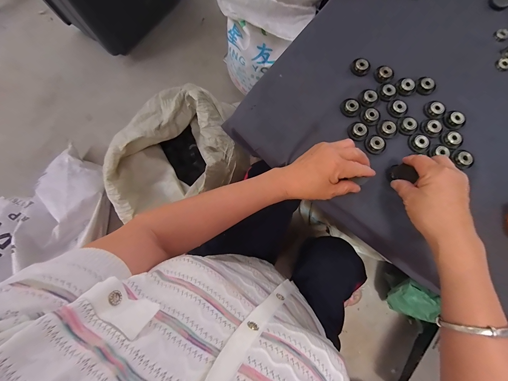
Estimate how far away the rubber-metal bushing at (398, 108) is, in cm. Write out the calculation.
Endpoints: (387, 108), (407, 108)
True size ≈ 3.5 cm
Size in the image = 407 - 387 = 20 px
Focal length ≈ 240 px
Distance = focal length × true size / size in the image = 240 × 3.5 / 20 = 42.0 cm
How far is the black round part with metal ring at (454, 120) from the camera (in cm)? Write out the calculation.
Endpoints: (443, 119), (465, 119)
True size ≈ 3.6 cm
Size in the image = 465 - 443 = 22 px
Distance = focal length × true size / size in the image = 240 × 3.6 / 22 = 39.3 cm
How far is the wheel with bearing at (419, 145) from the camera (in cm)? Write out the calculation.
Endpoints: (407, 143), (430, 143)
True size ≈ 3.6 cm
Size in the image = 430 - 407 = 23 px
Distance = focal length × true size / size in the image = 240 × 3.6 / 23 = 37.6 cm
